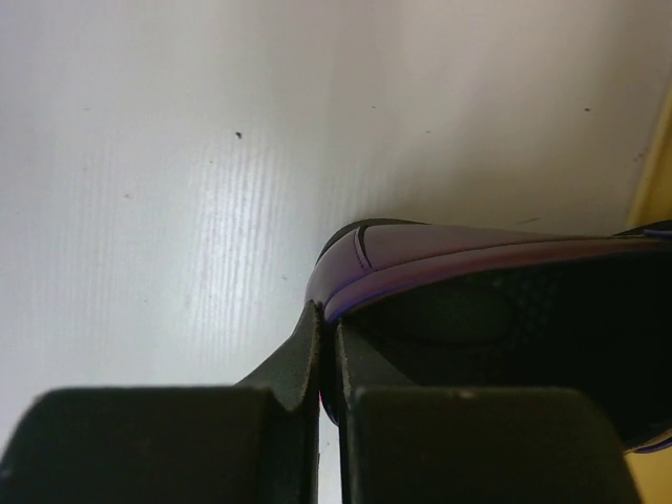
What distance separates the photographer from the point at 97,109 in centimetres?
23.2

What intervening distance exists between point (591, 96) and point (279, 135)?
0.16m

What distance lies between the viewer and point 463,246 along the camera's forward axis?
0.14 meters

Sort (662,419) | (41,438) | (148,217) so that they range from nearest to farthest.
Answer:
1. (41,438)
2. (662,419)
3. (148,217)

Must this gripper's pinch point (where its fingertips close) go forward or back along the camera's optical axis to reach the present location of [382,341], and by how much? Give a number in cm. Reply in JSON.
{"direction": "forward", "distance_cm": 5.1}

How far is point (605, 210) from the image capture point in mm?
218

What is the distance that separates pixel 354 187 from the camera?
0.23 meters

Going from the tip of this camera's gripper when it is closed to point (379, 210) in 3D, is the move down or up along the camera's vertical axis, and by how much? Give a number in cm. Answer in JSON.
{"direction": "up", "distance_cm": 4.5}

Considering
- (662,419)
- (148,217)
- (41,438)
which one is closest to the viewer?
(41,438)

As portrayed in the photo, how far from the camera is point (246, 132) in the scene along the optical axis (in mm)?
227

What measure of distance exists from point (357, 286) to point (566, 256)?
2.72 inches

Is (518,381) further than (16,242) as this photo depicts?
No

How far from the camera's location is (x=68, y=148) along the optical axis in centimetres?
23.9

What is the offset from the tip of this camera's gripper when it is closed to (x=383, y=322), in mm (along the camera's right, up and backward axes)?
(27, -14, -54)

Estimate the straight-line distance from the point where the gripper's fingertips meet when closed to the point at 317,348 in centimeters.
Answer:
4.7

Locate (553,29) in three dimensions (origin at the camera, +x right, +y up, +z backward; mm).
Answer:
(108, 110, -200)

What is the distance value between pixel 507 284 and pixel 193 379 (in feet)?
0.67

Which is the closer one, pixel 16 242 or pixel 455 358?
pixel 455 358

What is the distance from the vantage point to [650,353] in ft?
0.64

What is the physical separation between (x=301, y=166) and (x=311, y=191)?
0.049 ft

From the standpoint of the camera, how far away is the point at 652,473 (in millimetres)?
245

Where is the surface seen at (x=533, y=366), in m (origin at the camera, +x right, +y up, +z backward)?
(0.104, -0.059, -0.211)

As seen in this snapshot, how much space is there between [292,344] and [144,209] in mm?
182

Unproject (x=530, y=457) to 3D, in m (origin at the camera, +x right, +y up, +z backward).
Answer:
(0.015, -0.015, -0.030)

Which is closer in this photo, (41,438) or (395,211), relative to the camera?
(41,438)

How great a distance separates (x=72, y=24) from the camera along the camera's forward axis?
8.72 inches

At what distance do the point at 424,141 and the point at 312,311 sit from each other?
130 mm
